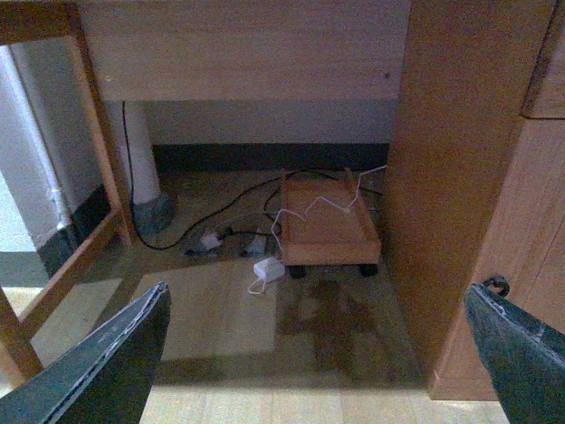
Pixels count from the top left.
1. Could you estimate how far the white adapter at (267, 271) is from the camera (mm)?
928 mm
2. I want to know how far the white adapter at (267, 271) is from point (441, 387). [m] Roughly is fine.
0.46 m
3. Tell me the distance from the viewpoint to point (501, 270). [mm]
496 mm
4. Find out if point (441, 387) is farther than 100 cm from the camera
No
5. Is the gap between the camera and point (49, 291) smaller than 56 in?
Yes
